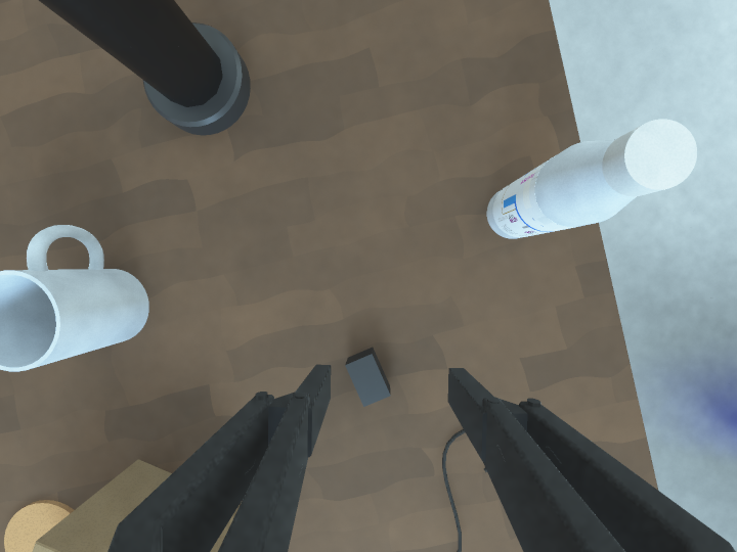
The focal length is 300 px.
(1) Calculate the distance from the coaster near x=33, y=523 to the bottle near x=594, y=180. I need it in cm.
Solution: I get 56.0 centimetres.
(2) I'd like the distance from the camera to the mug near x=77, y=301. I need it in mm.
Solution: Around 223 millimetres.
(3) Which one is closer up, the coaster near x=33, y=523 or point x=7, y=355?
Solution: It's point x=7, y=355.
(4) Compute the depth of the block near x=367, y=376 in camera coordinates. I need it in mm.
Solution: Somewhere near 259 millimetres.
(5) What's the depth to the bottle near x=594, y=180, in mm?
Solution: The camera is 148 millimetres from the bottle near x=594, y=180.
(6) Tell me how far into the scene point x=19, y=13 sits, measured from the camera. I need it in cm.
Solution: The camera is 28.3 centimetres from point x=19, y=13.
